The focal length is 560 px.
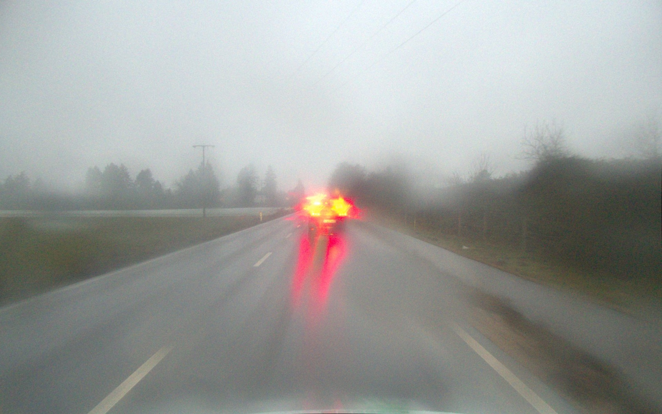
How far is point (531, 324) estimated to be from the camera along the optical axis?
26.0 feet

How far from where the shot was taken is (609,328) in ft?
26.9

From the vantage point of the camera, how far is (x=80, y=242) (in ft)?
132

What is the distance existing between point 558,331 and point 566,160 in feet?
123

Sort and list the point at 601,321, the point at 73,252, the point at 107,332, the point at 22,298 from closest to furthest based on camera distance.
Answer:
the point at 107,332
the point at 601,321
the point at 22,298
the point at 73,252

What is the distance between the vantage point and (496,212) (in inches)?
1017

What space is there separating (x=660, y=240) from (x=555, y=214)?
667 centimetres

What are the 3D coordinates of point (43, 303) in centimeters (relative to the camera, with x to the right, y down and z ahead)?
(-521, 168, 990)

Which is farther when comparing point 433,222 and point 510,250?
point 433,222

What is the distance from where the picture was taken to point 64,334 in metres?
6.97

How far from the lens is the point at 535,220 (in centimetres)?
1992

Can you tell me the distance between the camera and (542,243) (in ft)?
68.4

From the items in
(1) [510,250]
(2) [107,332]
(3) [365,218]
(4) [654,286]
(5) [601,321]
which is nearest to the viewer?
(2) [107,332]

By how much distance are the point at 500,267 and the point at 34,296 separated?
1223cm

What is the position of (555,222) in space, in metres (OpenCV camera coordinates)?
(7.09, 0.59, 17.96)

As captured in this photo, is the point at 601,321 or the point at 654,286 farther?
the point at 654,286

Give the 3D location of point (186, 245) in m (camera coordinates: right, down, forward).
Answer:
(-6.55, 1.74, 24.38)

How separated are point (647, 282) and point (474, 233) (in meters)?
17.7

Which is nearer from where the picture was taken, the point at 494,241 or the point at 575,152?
the point at 494,241

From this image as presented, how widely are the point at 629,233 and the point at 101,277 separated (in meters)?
13.3

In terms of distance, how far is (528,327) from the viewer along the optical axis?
7.84 m

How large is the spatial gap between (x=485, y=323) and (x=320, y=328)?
2.45 meters

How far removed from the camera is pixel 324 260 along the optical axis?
872 inches
